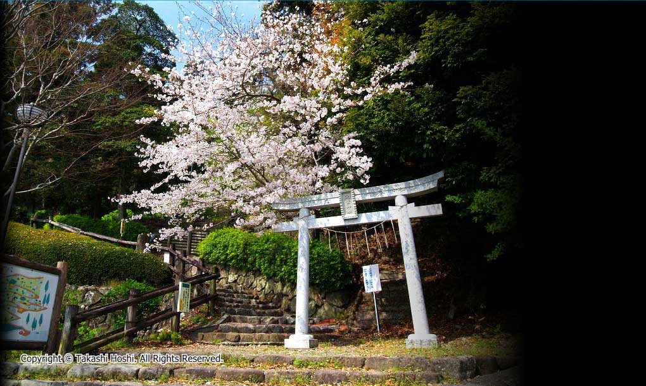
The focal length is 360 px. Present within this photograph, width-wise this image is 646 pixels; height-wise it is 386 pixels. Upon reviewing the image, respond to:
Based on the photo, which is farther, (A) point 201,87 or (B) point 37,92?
(B) point 37,92

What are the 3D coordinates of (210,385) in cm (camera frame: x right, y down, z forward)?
(-139, 238, 443)

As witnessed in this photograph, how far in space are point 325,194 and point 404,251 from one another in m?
2.06

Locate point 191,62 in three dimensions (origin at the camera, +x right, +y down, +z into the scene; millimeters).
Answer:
(-3245, -3214, 8859)

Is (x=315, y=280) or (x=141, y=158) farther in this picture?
(x=141, y=158)

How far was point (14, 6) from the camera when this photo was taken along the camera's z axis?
6.64 meters

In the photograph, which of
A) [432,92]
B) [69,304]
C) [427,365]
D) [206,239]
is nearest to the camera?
[427,365]

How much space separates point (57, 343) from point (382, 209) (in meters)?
7.24

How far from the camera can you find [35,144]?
9.64 metres

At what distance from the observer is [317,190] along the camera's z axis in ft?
28.9

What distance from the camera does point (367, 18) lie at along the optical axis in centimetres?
946

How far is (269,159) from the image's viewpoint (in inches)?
324

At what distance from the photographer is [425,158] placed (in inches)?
319

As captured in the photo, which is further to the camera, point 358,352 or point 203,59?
point 203,59

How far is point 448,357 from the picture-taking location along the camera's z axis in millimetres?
4816

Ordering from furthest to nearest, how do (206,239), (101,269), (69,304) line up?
(206,239) > (101,269) > (69,304)

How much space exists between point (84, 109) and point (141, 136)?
4159 mm

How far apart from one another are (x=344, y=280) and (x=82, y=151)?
38.5 ft

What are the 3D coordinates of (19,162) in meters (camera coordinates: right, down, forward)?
(-6.59, -0.65, 7.78)

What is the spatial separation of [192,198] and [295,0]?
1041cm

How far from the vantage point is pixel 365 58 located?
29.1ft

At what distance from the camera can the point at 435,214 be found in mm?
6957

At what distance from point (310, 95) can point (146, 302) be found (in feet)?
21.4
